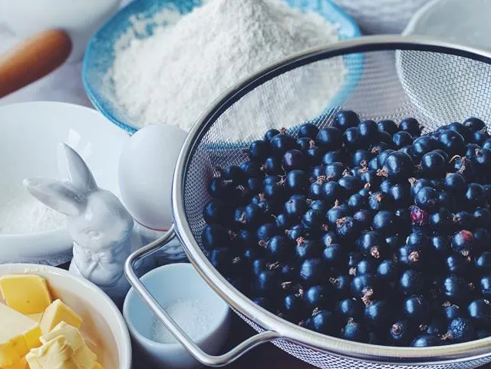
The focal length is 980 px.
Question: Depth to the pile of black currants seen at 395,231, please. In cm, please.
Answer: 43.5 centimetres

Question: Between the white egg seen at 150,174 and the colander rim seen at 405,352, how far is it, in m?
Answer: 0.168 metres

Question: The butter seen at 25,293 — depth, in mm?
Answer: 456 millimetres

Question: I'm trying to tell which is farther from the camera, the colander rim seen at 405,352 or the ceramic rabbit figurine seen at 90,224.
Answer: the ceramic rabbit figurine

